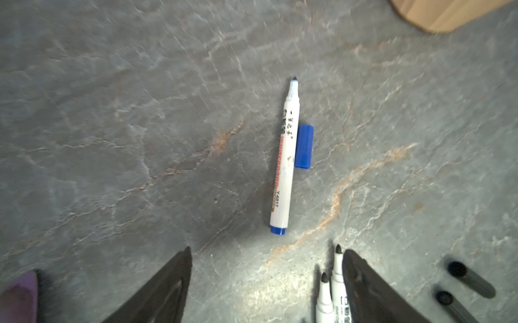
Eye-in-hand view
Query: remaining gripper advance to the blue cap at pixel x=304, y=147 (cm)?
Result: 7.8 cm
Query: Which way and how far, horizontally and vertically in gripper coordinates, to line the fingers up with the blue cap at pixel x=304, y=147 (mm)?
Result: 37 mm right, 28 mm up
